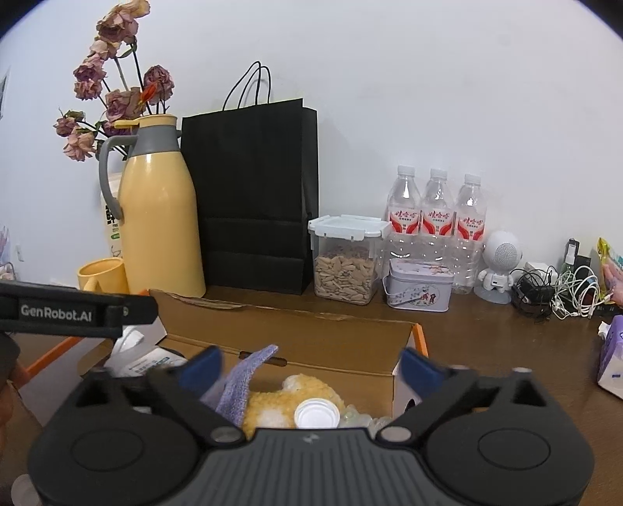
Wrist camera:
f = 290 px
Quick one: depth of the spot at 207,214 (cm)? 50.0cm
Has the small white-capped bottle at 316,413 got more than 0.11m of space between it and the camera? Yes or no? yes
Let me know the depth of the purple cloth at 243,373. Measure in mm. 196mm
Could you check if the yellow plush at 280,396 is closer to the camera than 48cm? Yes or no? yes
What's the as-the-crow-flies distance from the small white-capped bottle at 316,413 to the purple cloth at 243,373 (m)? 0.059m
